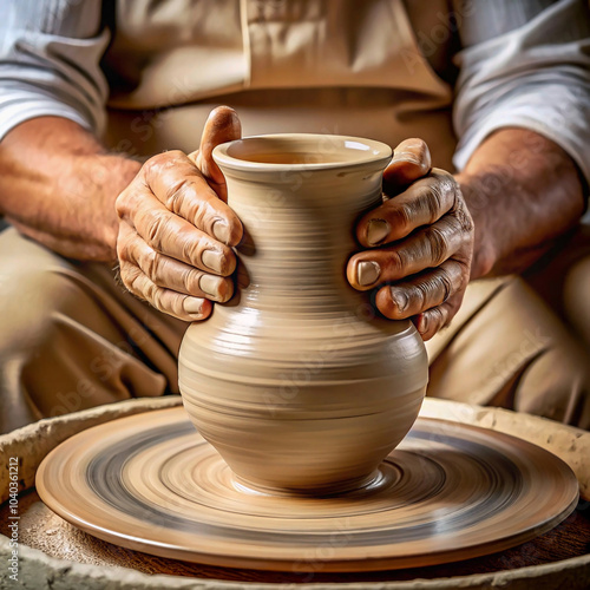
Q1. Which of these two is the bigger thing: the clay vase, the spinning wheel disc?
A1. Comparing the clay vase with the spinning wheel disc by longest dimension, the larger is the spinning wheel disc.

Q2. I'm wondering whether the clay vase is less wide than 300 mm. Answer yes or no.
A2. Yes

Q3. how far away is the clay vase from the camera in this shot
Report lengths in millimetres.
A3. The clay vase lies at roughly 739 mm from the camera.

